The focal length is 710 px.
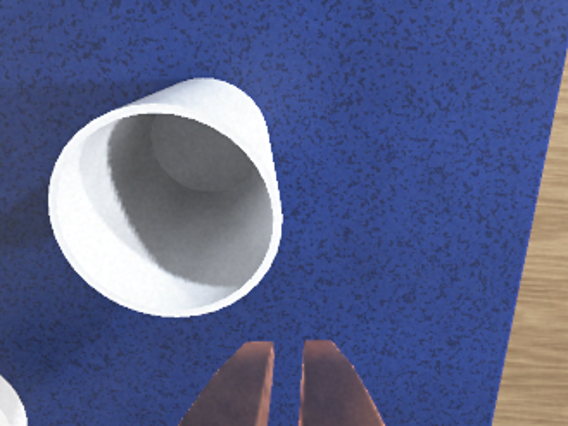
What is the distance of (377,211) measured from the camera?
0.343 meters

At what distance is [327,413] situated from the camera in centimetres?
12.7

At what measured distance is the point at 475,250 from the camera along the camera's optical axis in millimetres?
348

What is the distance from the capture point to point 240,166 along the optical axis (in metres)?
0.334

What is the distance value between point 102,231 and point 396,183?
0.138 m

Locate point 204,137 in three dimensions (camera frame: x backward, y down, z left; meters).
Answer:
(-0.329, -0.034, 0.036)

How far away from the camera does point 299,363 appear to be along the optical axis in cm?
38.0

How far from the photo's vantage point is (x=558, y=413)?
143.1 centimetres

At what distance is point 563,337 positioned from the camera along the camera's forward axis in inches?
53.48

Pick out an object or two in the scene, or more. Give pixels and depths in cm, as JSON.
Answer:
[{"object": "cup", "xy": [170, 200], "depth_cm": 32.4}]

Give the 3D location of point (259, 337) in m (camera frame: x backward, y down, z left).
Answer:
(-0.375, 0.066, 0.012)

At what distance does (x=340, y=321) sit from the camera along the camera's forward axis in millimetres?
369
